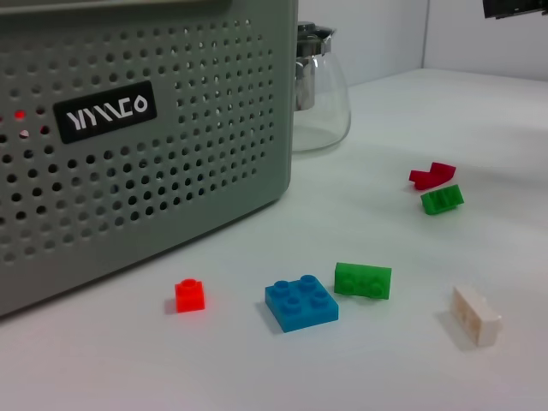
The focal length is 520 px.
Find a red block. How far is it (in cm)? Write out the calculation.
Position in the image: (189, 291)
Edges: (188, 279), (190, 311)
Apparent span = √((190 − 188)² + (311 − 279)²) = 32 px
Real span ≈ 1.8 cm
Distance = focal length × real span ÷ apparent span = 520 × 1.8 ÷ 32 = 29.2 cm
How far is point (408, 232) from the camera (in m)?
0.378
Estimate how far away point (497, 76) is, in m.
0.894
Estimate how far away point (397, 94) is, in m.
0.788
